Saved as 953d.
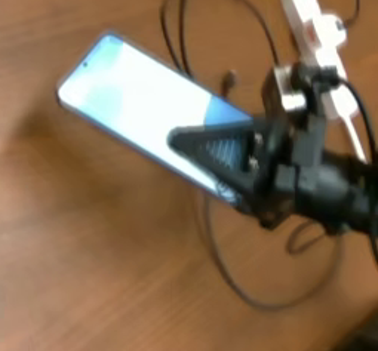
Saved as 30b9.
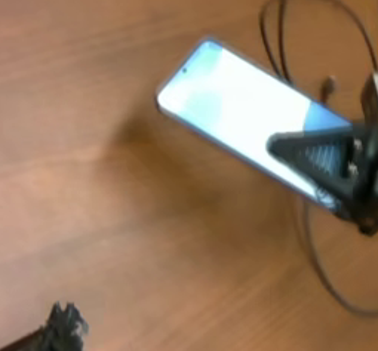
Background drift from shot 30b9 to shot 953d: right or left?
left
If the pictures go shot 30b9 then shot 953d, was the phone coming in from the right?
yes
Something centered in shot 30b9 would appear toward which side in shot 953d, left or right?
left
